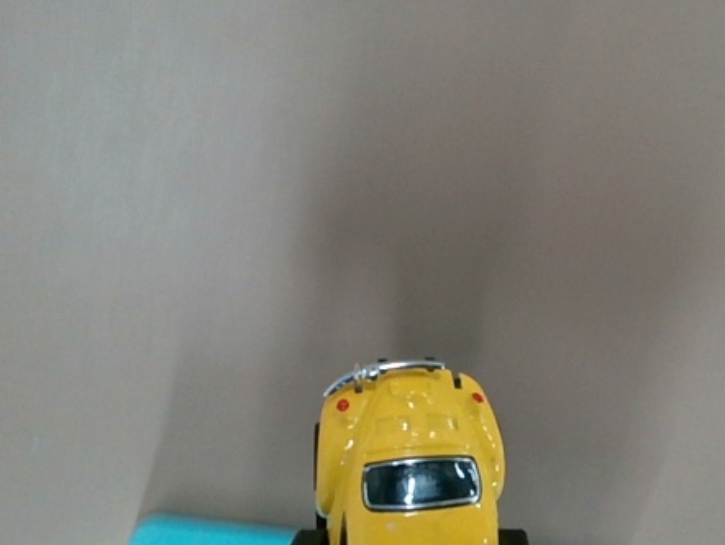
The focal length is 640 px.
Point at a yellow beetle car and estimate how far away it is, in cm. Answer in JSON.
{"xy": [409, 444], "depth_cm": 13.6}
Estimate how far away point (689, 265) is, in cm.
42.0
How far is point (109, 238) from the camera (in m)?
0.317
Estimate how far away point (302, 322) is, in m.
0.357
